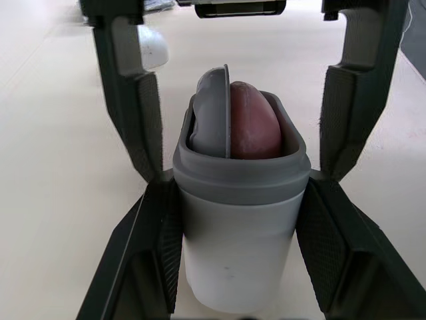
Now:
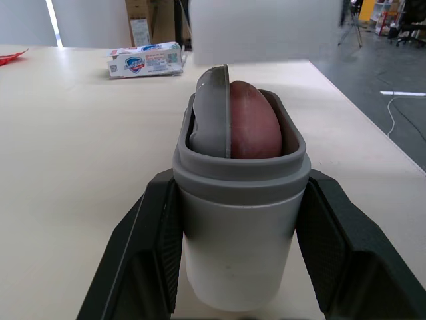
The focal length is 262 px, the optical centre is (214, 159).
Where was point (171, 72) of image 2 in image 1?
[160, 6]
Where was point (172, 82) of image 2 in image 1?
[162, 21]
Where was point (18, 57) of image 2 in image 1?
out of view
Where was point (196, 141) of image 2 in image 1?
on the gripper
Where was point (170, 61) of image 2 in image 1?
out of view
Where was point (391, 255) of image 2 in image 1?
on the gripper
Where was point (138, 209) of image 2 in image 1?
on the gripper
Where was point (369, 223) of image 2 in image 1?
on the gripper
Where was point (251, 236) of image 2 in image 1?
moved
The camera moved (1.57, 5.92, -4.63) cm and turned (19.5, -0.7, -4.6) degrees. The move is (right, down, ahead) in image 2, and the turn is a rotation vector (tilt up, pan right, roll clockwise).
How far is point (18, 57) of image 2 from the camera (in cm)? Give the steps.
Match in image 1: out of view, so can't triangulate
Depth ≈ 50.7 cm
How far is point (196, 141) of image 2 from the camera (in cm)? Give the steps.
Match in image 1: it moves with the camera, so can't triangulate
Depth ≈ 7.7 cm
